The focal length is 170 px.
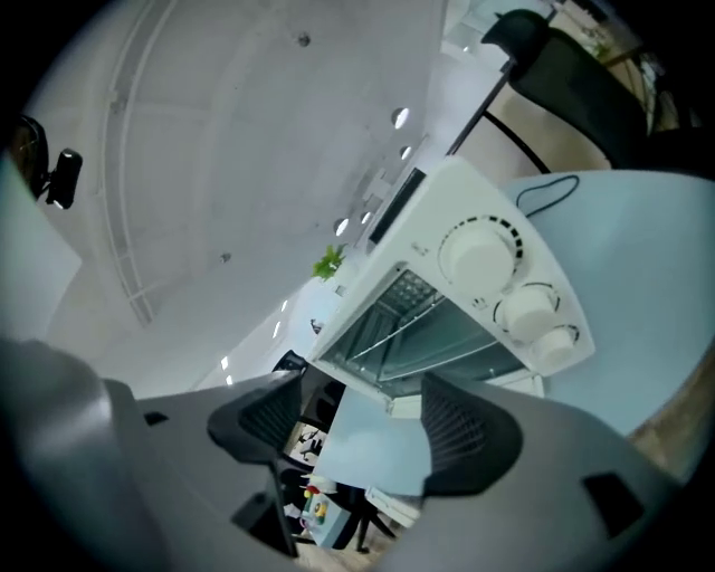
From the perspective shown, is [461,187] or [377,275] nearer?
[461,187]

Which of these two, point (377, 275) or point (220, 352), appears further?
point (220, 352)

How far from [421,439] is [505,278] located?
1.078ft

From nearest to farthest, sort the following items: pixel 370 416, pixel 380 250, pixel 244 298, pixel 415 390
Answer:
pixel 380 250
pixel 415 390
pixel 370 416
pixel 244 298

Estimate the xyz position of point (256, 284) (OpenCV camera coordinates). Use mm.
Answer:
(-2177, -103, 3224)

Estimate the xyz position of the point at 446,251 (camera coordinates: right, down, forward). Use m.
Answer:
(0.055, -0.024, 0.098)

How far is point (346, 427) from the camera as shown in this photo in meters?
0.521

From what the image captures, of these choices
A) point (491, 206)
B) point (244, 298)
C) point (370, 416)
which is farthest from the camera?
point (244, 298)

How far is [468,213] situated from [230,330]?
3.298 m

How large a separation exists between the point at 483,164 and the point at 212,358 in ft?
11.352

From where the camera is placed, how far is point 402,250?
0.111 metres

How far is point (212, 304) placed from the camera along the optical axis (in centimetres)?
235.9

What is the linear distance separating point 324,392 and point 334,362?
925 millimetres

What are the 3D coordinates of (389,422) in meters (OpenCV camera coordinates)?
(0.074, 0.335, 0.353)

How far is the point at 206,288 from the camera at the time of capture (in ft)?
7.778

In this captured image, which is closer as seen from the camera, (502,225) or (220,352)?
(502,225)

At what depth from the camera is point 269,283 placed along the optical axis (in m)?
3.500

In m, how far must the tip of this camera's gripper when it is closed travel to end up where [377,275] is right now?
0.072

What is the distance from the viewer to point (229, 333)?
7.706ft

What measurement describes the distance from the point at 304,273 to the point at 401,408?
4508 millimetres

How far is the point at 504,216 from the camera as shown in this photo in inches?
2.80

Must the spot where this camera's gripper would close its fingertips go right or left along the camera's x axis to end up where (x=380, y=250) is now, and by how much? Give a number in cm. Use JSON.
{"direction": "right", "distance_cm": 2.2}

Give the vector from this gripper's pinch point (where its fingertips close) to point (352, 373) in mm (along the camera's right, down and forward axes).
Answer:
(-9, 142, 257)

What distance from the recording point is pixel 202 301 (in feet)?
7.359

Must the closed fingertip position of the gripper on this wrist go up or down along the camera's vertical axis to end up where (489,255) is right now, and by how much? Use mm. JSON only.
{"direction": "up", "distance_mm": 72}

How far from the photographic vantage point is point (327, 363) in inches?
14.07

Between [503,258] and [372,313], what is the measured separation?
0.431 metres
